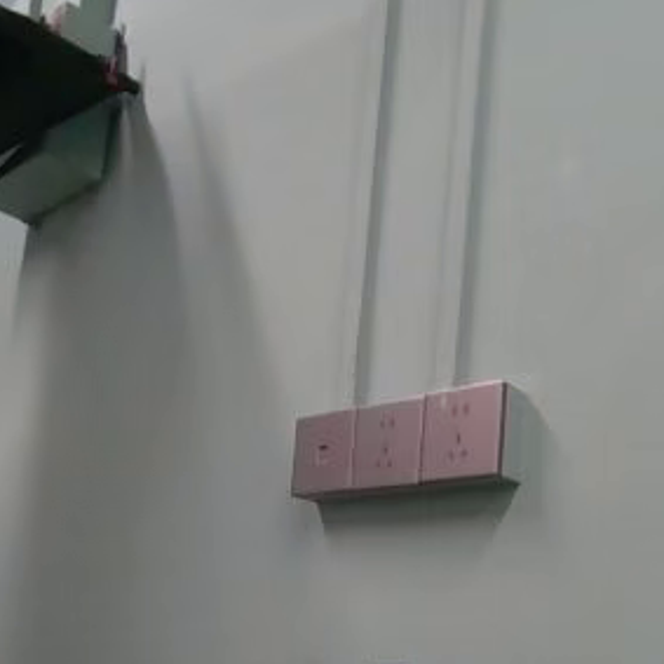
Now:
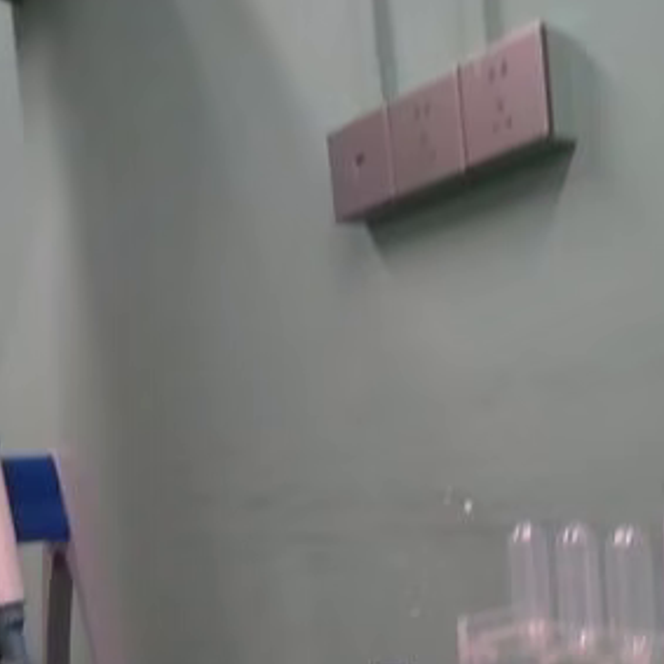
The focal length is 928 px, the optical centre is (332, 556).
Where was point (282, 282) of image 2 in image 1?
[228, 535]
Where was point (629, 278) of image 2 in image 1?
[551, 613]
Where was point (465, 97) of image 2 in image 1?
[428, 423]
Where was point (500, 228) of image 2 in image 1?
[441, 540]
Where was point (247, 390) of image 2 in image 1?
[172, 626]
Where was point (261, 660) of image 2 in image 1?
out of view
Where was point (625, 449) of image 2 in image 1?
out of view
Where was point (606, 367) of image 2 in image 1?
out of view
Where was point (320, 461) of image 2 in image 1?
out of view
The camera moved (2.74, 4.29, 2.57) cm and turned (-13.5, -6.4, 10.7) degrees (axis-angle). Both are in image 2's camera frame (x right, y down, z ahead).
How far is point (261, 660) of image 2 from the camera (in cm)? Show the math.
Same point in image 1: out of view, so can't triangulate
Depth by eye ≈ 120.5 cm
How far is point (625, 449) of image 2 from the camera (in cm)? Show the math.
Same point in image 1: out of view, so can't triangulate
Depth by eye ≈ 74.7 cm
